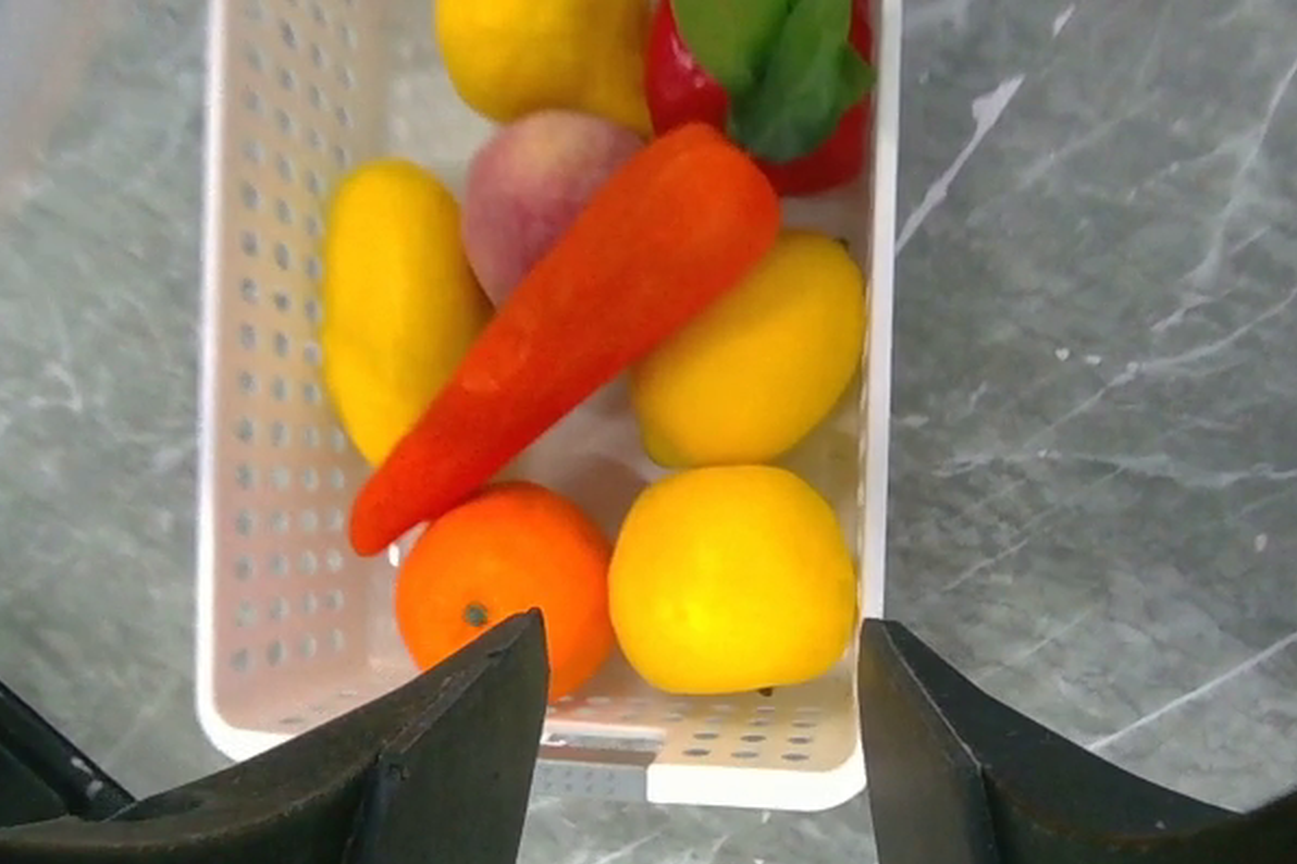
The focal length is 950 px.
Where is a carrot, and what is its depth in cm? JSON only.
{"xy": [673, 229], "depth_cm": 25.4}
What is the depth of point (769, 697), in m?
0.33
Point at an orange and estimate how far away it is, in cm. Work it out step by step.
Position in the image: (514, 553)
Edge pixels: (407, 557), (607, 610)
Span in pixels = √((607 − 407)² + (610 − 557)²) = 207 px
Real span ≈ 6.6 cm
Depth = focal length × real span / span in pixels = 950 × 6.6 / 207 = 30.3 cm
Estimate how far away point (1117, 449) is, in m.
0.33
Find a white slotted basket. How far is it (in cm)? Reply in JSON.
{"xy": [327, 77], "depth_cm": 33.6}
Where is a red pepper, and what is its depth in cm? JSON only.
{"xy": [782, 96], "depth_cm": 25.0}
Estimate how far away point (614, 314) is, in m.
0.27
